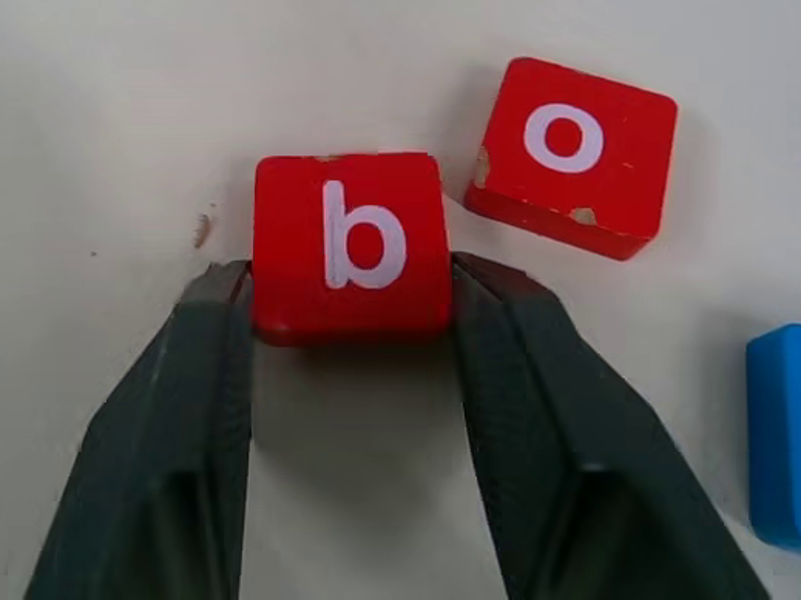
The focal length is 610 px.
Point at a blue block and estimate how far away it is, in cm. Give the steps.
Position in the image: (787, 432)
Endpoints: (784, 326), (784, 548)
Size in the image = 548 - 326 = 222 px
Actual size ~ 3.2 cm
Depth = focal length * actual size / size in the image = 610 * 3.2 / 222 = 8.8 cm
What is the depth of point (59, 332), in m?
0.108
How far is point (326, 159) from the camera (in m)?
0.106
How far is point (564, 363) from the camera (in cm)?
6.6
